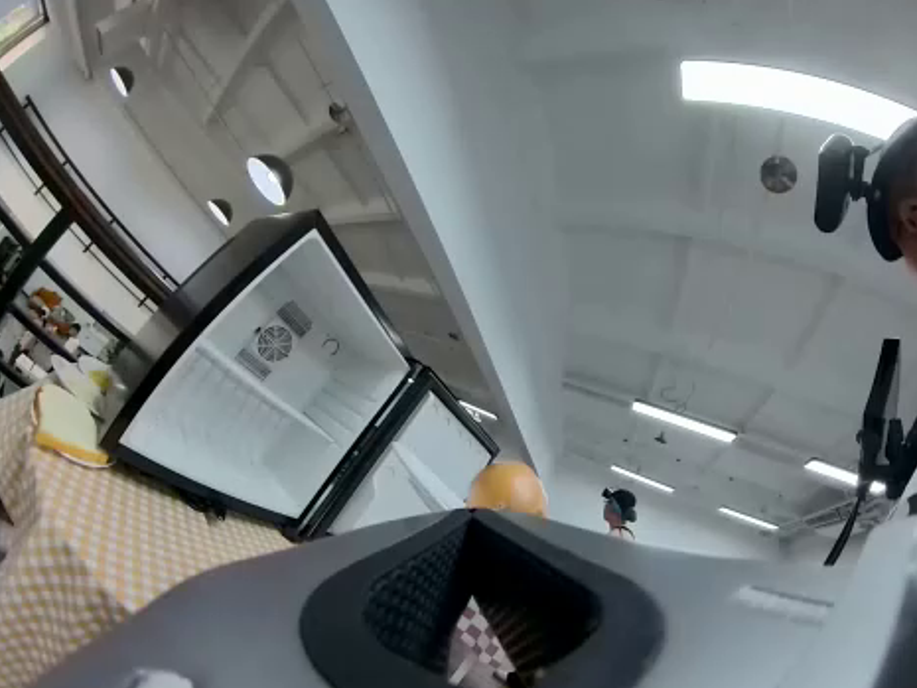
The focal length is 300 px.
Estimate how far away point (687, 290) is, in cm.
258.2
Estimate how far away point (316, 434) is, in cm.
64.3
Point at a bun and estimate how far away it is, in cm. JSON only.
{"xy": [505, 489], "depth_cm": 21.6}
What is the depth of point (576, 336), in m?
4.025
